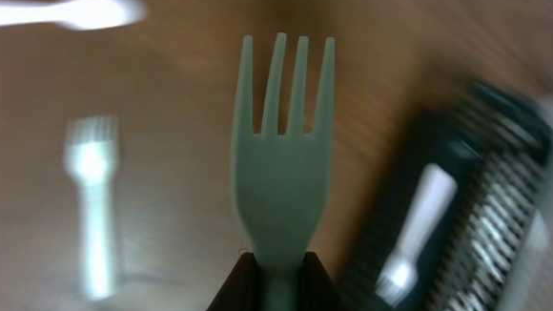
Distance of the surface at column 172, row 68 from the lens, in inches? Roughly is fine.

Looks like 11 in.

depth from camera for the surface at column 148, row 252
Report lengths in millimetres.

Looks like 280 mm.

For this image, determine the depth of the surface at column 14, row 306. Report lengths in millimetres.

252 mm.

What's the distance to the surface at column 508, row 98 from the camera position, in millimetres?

Maybe 280 mm.

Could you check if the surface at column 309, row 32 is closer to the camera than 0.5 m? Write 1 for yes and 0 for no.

1

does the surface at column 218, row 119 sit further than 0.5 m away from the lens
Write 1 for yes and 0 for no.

0

